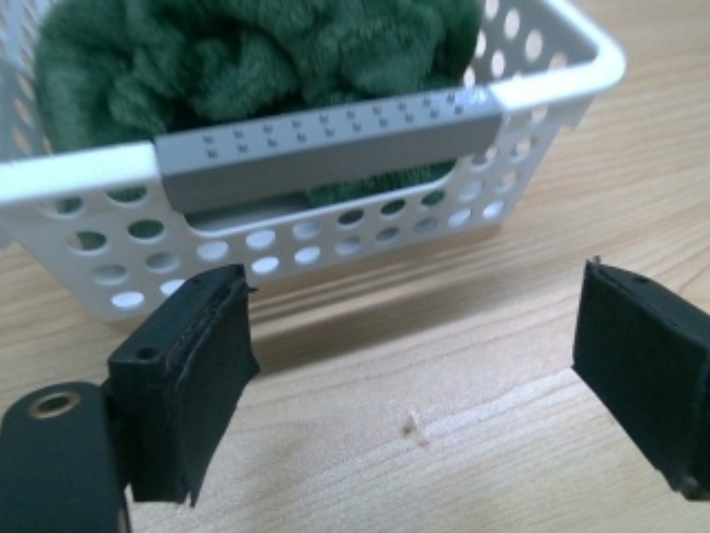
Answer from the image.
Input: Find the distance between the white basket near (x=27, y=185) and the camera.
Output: 9.3 cm
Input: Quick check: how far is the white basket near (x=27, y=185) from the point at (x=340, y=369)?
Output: 9.8 cm
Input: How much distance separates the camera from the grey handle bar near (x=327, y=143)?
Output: 10.5 cm
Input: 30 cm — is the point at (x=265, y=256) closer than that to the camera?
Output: yes
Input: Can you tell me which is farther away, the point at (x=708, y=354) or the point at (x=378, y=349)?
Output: the point at (x=378, y=349)
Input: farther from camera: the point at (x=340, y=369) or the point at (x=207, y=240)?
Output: the point at (x=340, y=369)
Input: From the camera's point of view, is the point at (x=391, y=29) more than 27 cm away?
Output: no
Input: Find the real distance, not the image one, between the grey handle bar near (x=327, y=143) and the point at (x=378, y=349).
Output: 7.8 cm
